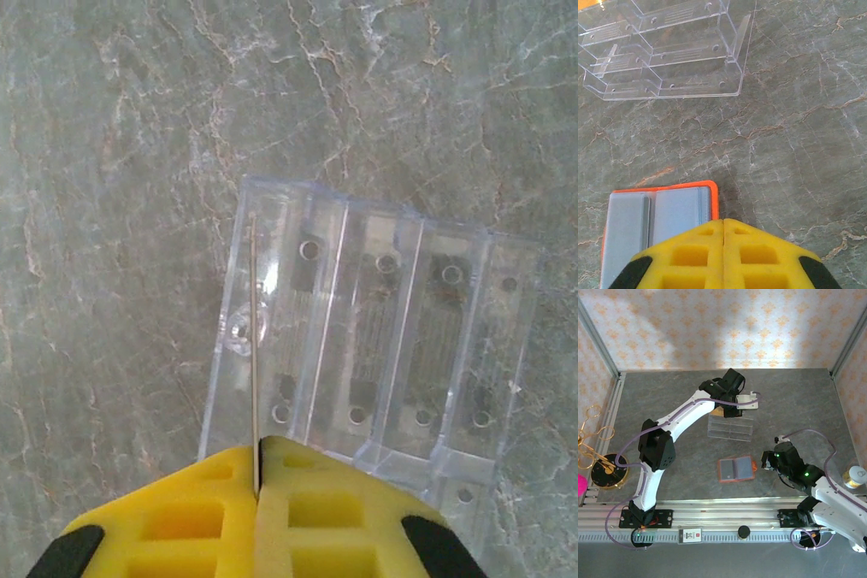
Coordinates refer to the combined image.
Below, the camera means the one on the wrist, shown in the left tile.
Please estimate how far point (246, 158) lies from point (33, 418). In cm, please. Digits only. 21.9
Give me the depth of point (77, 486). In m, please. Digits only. 0.290
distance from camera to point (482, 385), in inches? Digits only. 8.6
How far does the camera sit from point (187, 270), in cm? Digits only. 26.4
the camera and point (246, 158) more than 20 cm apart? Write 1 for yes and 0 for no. 1
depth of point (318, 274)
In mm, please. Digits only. 239
